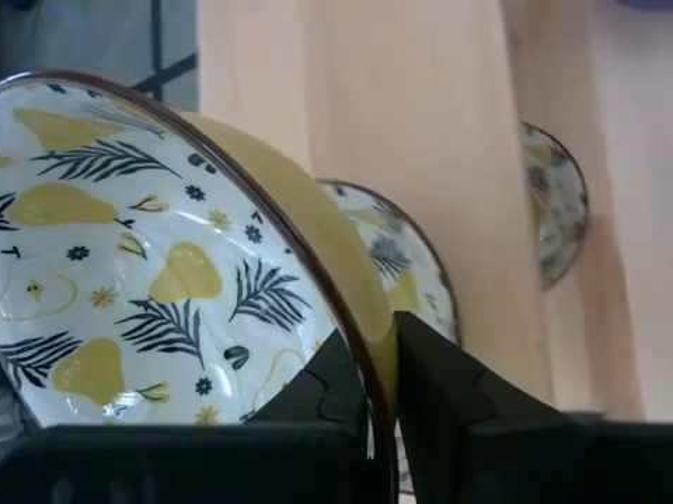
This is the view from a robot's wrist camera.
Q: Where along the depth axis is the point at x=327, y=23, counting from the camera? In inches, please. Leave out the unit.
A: 9.9
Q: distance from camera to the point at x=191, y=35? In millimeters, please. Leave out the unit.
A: 1918
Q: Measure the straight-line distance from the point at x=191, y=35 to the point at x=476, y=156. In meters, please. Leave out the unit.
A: 2.043
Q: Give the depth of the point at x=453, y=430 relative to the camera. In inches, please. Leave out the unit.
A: 2.5
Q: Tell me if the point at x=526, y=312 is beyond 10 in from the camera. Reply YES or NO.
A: NO
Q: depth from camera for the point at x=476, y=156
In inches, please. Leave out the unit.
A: 7.8
